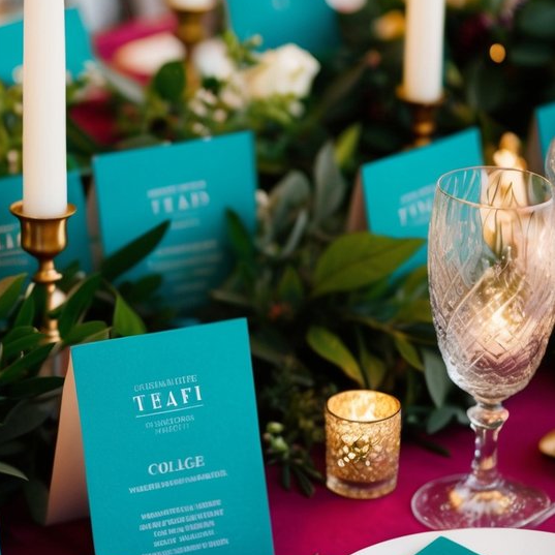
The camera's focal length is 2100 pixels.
Query: If I'm looking through this camera, how far away is the brass candlestick holder located at <45, 255> in centimeters? Answer in a sentence.
Result: It's about 118.7 cm away.
